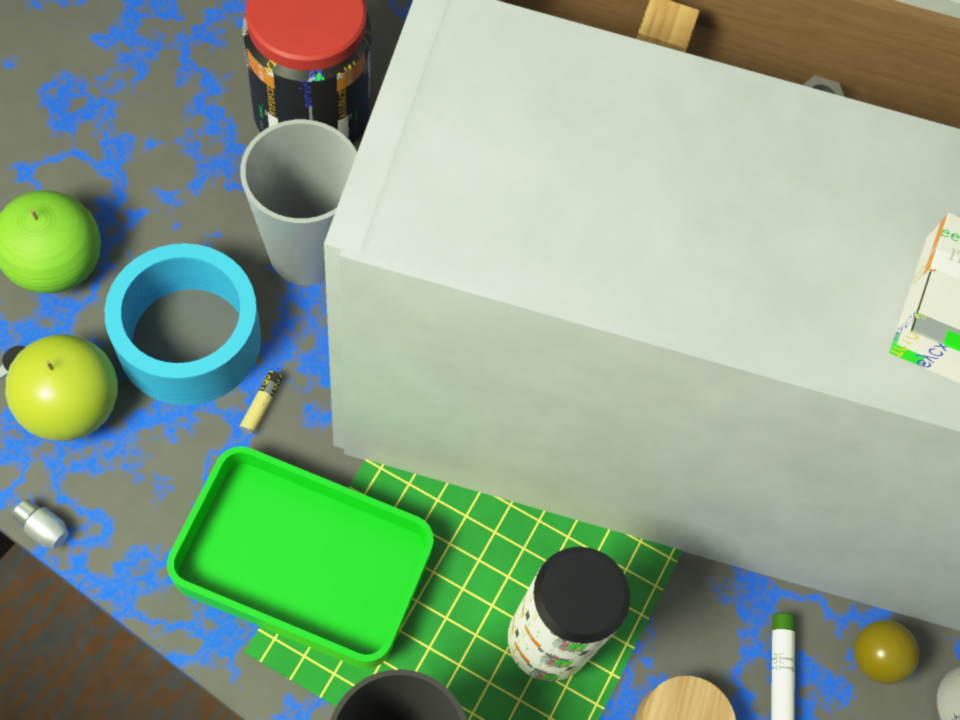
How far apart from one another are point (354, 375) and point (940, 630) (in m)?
0.426

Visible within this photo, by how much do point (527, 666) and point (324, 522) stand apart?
159mm

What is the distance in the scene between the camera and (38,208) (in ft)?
2.710

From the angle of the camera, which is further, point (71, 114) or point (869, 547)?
point (71, 114)

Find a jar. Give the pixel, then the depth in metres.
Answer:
(309, 62), 0.826 metres

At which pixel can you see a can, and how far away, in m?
(568, 613), 0.679 m

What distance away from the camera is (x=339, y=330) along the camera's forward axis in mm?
673

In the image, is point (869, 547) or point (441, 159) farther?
point (869, 547)

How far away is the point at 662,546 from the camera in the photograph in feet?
2.750

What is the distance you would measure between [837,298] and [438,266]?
0.189 m

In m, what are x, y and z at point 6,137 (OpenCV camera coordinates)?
(-0.341, -0.160, 0.916)

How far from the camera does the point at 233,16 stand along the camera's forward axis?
975 millimetres

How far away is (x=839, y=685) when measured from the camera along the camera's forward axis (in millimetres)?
815

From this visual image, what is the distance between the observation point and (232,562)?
0.805 m

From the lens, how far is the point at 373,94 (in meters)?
0.959

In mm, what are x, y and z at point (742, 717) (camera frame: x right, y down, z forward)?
(165, 225, 801)

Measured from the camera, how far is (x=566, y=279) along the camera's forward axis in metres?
0.592

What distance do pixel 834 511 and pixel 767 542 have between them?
82mm

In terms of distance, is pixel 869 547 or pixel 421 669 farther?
pixel 421 669
